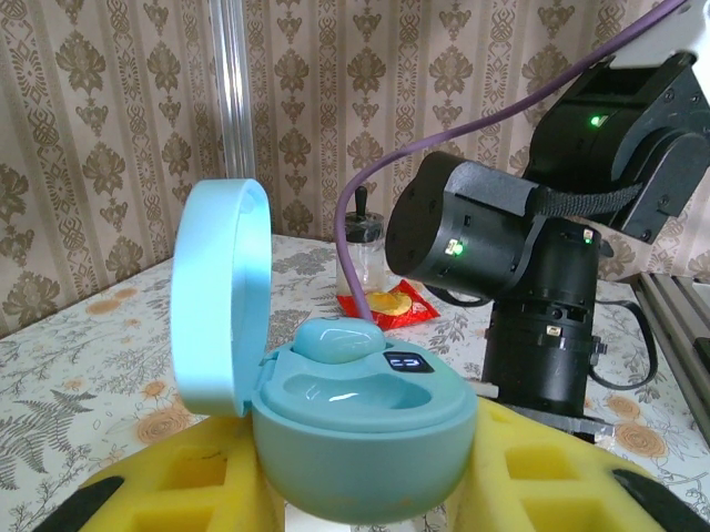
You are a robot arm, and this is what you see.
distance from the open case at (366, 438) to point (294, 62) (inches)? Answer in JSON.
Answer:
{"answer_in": 31.8}
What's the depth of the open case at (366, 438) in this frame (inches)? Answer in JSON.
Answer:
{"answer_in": 2.3}
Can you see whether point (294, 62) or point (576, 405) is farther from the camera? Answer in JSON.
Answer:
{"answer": "point (294, 62)"}
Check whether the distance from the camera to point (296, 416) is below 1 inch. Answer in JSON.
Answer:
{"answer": false}
